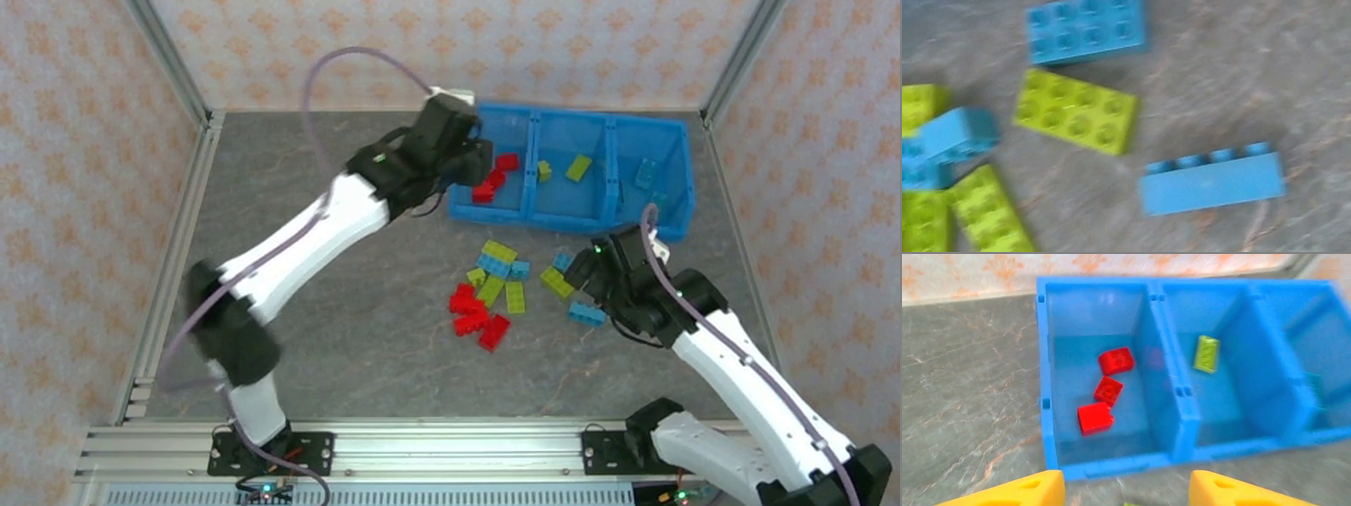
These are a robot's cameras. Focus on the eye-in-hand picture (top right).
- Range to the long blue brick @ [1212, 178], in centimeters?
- 21.1 cm.
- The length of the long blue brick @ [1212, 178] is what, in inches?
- 2.5 in.
